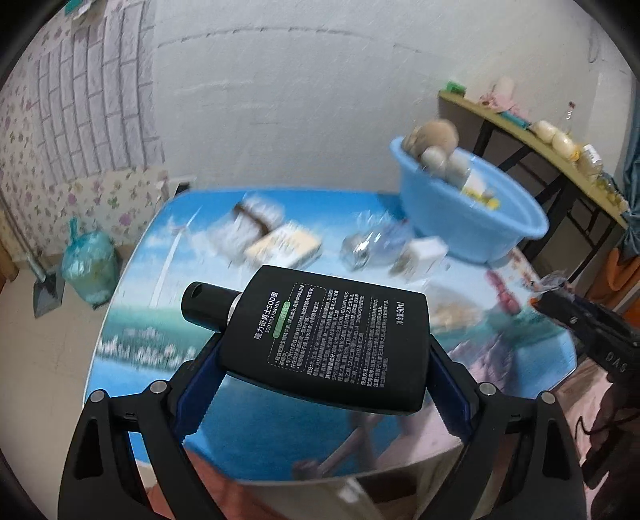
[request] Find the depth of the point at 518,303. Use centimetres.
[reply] 24.7 centimetres, roughly.
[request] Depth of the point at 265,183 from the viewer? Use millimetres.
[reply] 779 millimetres.
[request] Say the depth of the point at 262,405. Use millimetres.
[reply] 151 millimetres from the camera.
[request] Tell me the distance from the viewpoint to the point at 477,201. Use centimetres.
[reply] Estimated at 20.1 centimetres.
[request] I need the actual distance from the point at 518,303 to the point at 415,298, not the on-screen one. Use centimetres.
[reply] Roughly 26.2 centimetres in a straight line.
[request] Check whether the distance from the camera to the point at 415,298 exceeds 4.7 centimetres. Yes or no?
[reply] yes
